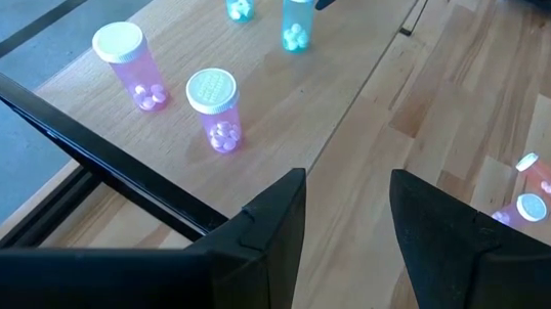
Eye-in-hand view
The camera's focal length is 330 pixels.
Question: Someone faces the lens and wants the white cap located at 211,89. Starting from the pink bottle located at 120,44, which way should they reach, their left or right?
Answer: left

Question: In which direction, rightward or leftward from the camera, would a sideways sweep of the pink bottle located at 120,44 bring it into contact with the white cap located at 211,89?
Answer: rightward

